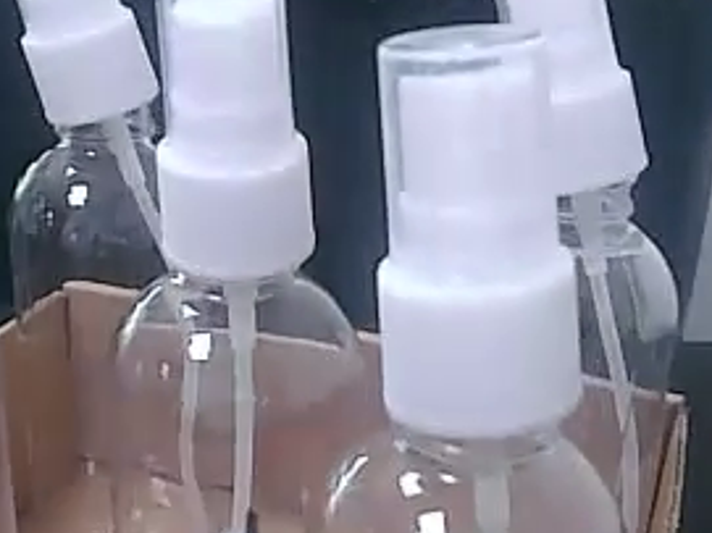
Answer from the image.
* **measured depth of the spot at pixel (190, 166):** 17 centimetres.
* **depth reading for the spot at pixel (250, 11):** 17 centimetres.
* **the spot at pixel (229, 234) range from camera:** 18 centimetres.
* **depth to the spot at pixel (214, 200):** 17 centimetres.
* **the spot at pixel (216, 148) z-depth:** 17 centimetres.
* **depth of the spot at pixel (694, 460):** 34 centimetres.
